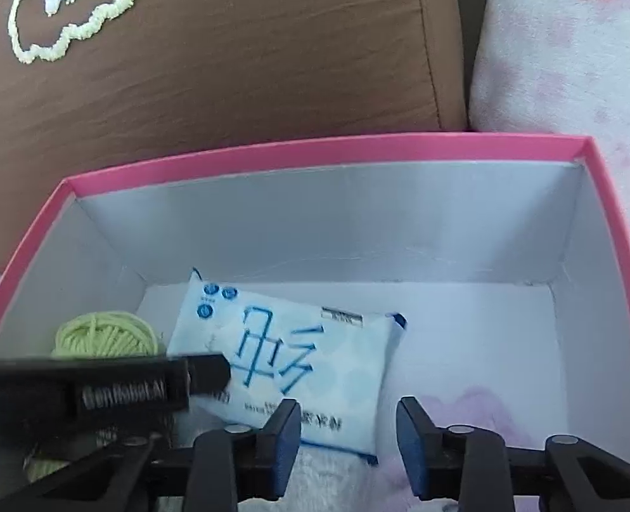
From the lens, the brown cushion at [237, 42] is about 212 millimeters away.
The point at [310, 460] lies at roughly 202 millimeters from the camera.
In camera coordinates, the point at [8, 292] has a depth of 216 millimeters.
Of the point at [286, 511] and the point at [89, 339], nearest the camera position is the point at [286, 511].
The depth of the point at [511, 125] is 225 millimeters.
The actual distance between the point at [286, 511] and the brown cushion at [237, 42] is close to 219 millimeters.
